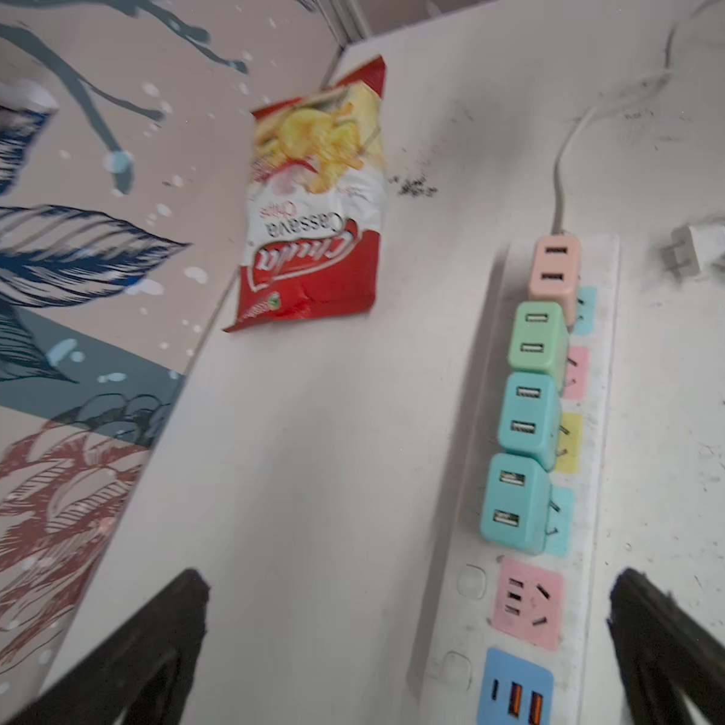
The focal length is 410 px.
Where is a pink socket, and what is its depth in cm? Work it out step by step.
Pixel: (559, 250)
Endpoints: (530, 279), (578, 282)
Size in the image = sqrt((578 - 530)**2 + (282 - 279)**2) = 48 px
True size ~ 2.9 cm
Distance from the camera = focal length * true size / size in the image = 410 * 2.9 / 48 = 24.8 cm
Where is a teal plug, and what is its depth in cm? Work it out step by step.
Pixel: (531, 411)
Endpoints: (525, 455), (535, 373)
Size in the image = sqrt((535 - 525)**2 + (455 - 373)**2) = 83 px
True size ~ 4.2 cm
Distance from the camera = focal length * true size / size in the image = 410 * 4.2 / 83 = 20.7 cm
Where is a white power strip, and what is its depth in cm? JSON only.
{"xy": [466, 635], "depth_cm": 22.5}
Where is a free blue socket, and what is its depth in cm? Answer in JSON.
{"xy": [515, 512], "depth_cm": 20.6}
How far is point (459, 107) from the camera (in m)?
0.46
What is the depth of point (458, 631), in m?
0.23
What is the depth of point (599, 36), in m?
0.41
